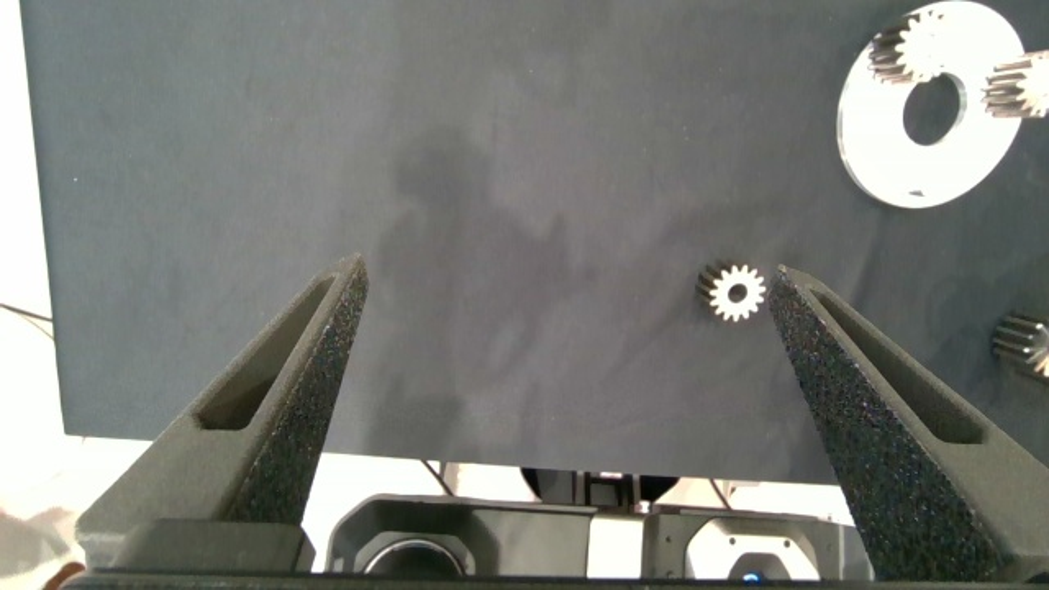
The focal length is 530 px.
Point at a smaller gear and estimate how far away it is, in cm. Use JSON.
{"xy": [730, 287], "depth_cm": 38.8}
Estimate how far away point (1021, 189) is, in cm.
40.9
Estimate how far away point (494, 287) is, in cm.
38.7
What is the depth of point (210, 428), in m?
0.078
